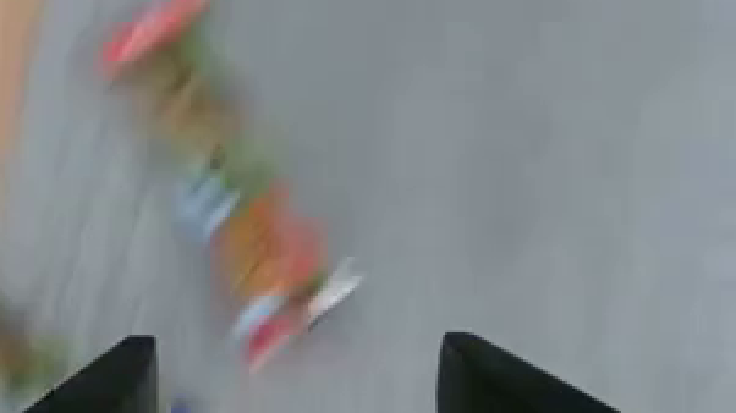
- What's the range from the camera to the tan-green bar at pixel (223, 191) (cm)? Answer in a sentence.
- The estimated depth of the tan-green bar at pixel (223, 191) from the camera is 28.0 centimeters.
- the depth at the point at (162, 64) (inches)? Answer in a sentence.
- The point at (162, 64) has a depth from the camera of 11.5 inches.
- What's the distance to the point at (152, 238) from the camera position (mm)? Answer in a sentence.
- The camera sees the point at (152, 238) at a depth of 280 millimeters.
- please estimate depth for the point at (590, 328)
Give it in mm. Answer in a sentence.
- The distance from the camera to the point at (590, 328) is 261 millimeters.
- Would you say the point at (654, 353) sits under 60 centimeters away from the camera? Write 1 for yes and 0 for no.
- 1
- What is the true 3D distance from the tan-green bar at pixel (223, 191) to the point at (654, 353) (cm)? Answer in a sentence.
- The direct distance between the tan-green bar at pixel (223, 191) and the point at (654, 353) works out to 14.8 centimeters.
